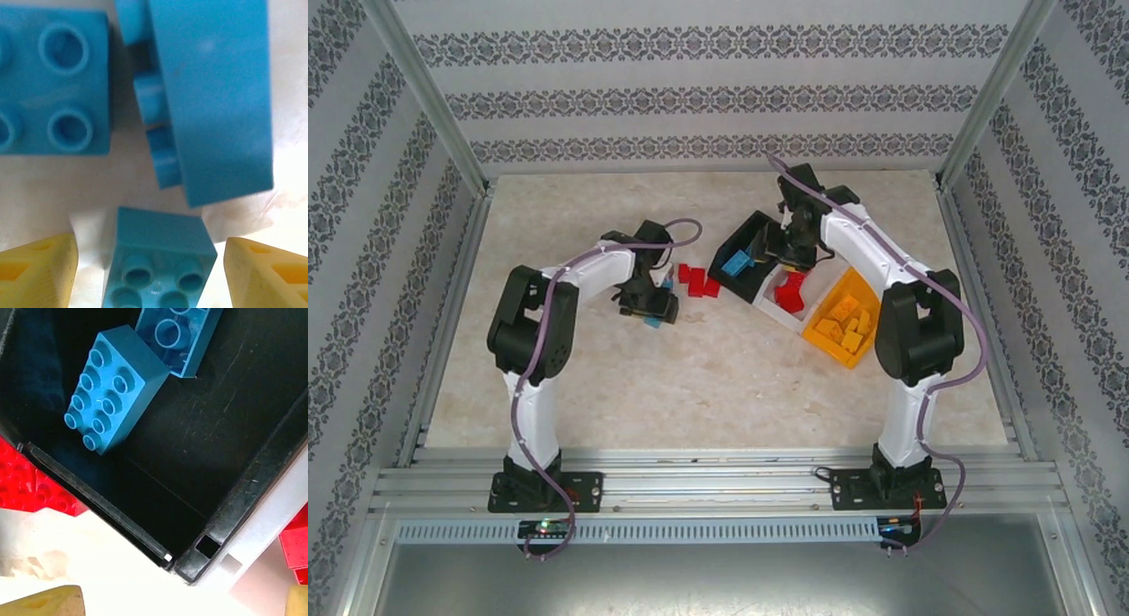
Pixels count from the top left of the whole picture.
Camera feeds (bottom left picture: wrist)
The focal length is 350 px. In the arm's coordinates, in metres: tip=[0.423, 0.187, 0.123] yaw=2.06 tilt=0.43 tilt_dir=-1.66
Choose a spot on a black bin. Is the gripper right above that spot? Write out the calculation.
Black bin: pixel (280, 359)
Going straight down, the gripper lands at: (218, 551)
Offset right in the picture ≈ 0.010 m
Offset up in the picture ≈ 0.070 m
Picture right, in the arm's axes = (cos(yaw), sin(yaw)) = (cos(2.06), sin(2.06)) = (-0.470, 0.883)
Picture up, in the arm's axes = (-sin(yaw), cos(yaw)) = (-0.883, -0.470)
Move = offset right · picture right + offset up · picture up = 0.010 · (-0.470, 0.883) + 0.070 · (-0.883, -0.470) = (-0.067, -0.024) m
Target = tip + move = (0.423, 0.187) + (-0.067, -0.024) = (0.356, 0.163) m
Length of the move = √((-0.067)² + (-0.024)²) = 0.071 m
Lined up (within 0.02 m)? 0.071 ≥ 0.02, so no
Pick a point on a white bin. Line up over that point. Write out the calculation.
White bin: pixel (290, 498)
Going straight down, the gripper lands at: (218, 551)
Offset right in the picture ≈ 0.023 m
Offset up in the picture ≈ 0.022 m
Picture right, in the arm's axes = (cos(yaw), sin(yaw)) = (cos(2.06), sin(2.06)) = (-0.470, 0.883)
Picture up, in the arm's axes = (-sin(yaw), cos(yaw)) = (-0.883, -0.470)
Move = offset right · picture right + offset up · picture up = 0.023 · (-0.470, 0.883) + 0.022 · (-0.883, -0.470) = (-0.030, 0.010) m
Target = tip + move = (0.423, 0.187) + (-0.030, 0.010) = (0.393, 0.197) m
Length of the move = √((-0.030)² + 0.010²) = 0.032 m
Already lined up (within 0.02 m)? 0.032 ≥ 0.02, so no
